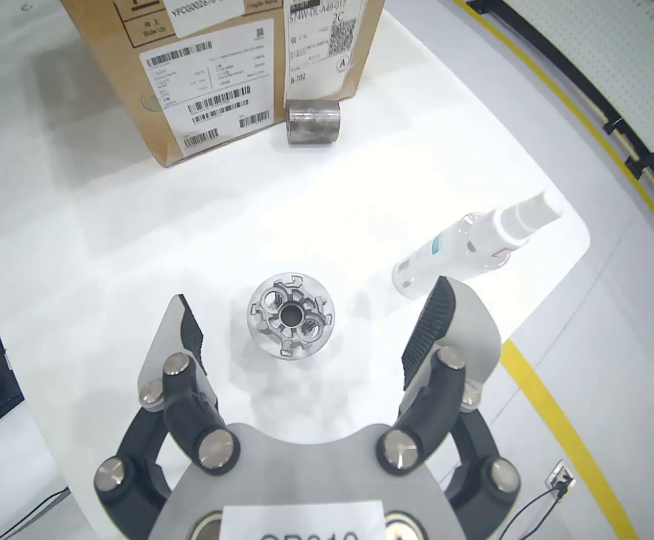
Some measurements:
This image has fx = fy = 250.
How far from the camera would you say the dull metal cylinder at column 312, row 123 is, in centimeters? 23.5 cm
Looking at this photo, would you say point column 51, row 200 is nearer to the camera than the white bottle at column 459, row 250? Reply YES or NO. NO
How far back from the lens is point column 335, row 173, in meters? 0.256 m
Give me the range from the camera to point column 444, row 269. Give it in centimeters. 17.2 cm
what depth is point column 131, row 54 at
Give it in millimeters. 140 mm
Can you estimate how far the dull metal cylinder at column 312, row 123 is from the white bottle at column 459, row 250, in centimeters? 18.2 cm
